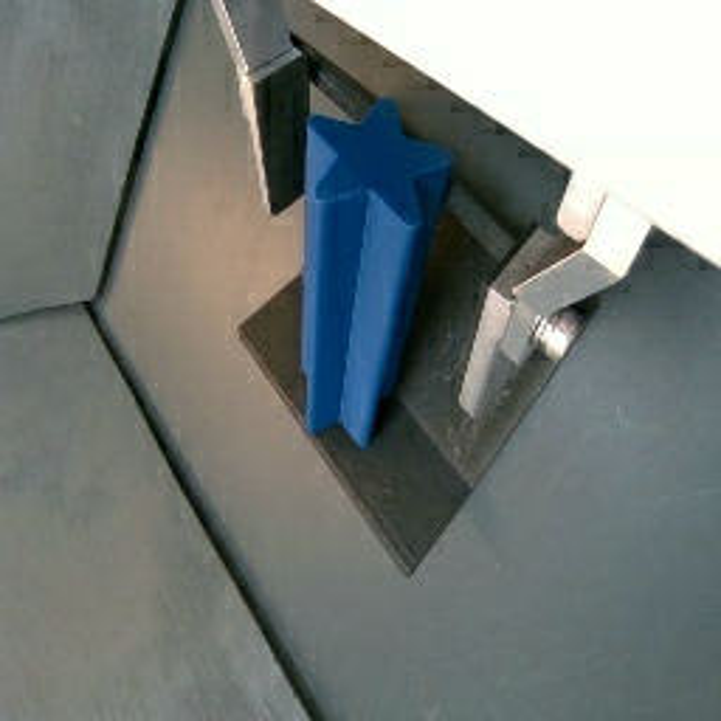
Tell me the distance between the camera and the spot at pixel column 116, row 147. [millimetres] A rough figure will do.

301

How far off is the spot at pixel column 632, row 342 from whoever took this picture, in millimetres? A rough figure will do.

163

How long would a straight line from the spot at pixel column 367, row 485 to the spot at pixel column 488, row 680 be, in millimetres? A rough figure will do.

92

